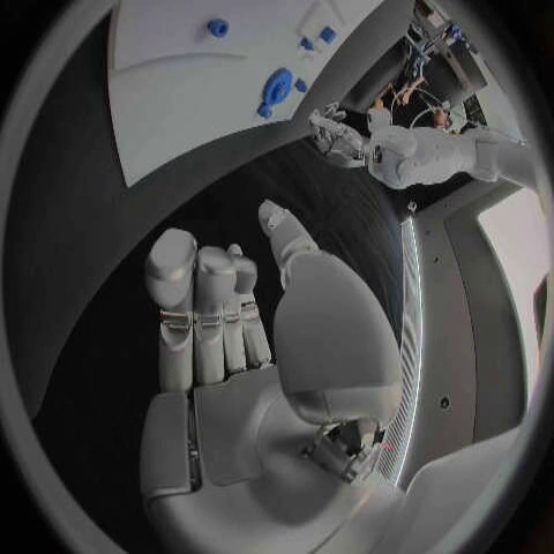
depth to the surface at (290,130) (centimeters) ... 41.7
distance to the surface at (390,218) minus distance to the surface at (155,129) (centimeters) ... 182.1
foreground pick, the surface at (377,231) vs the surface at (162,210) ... surface at (162,210)
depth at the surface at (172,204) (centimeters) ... 23.8
